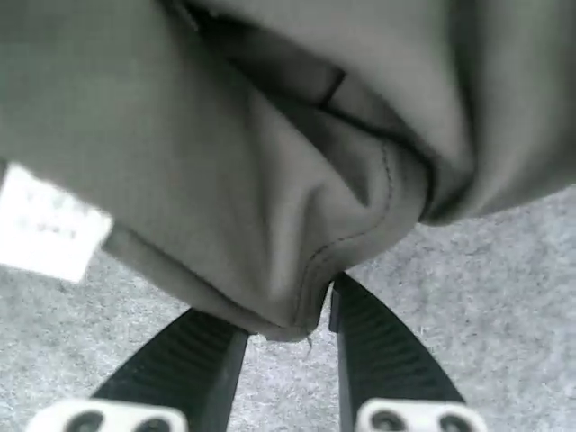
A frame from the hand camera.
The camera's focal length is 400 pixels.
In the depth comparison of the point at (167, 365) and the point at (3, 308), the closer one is the point at (167, 365).
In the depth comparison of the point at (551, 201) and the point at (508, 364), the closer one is the point at (551, 201).
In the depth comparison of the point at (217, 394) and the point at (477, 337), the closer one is the point at (217, 394).
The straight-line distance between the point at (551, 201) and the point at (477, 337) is 0.061 meters.
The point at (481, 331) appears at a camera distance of 0.160 meters.
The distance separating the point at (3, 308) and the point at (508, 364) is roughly 0.208 meters.
